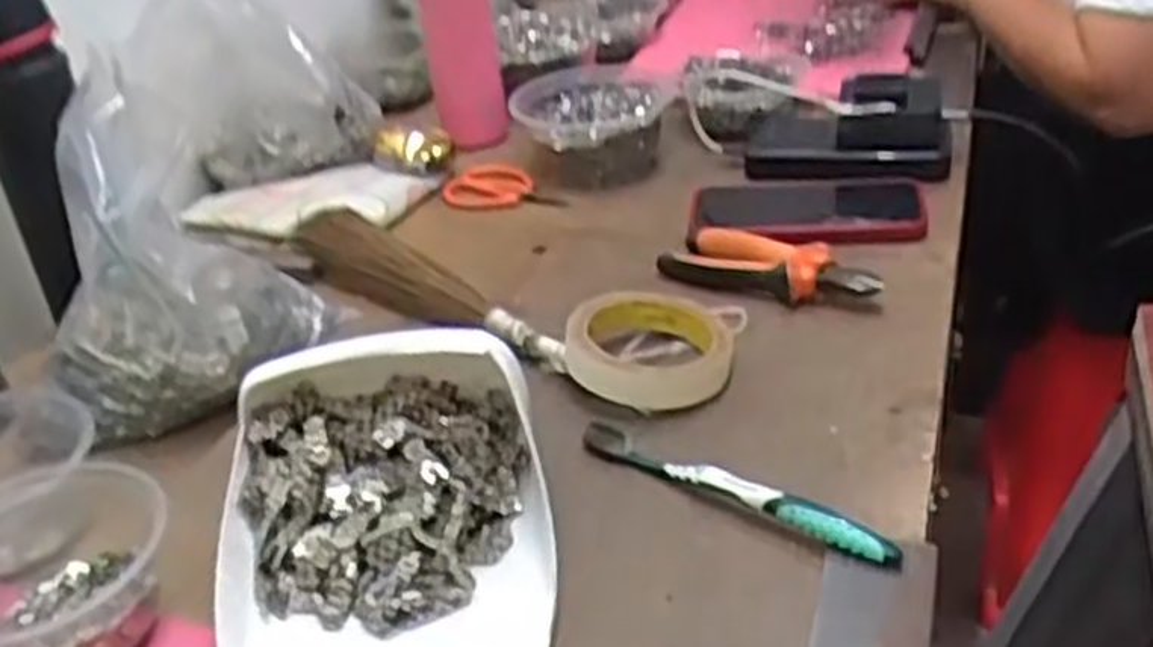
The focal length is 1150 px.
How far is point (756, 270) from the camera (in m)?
0.764
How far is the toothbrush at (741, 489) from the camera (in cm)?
57.6
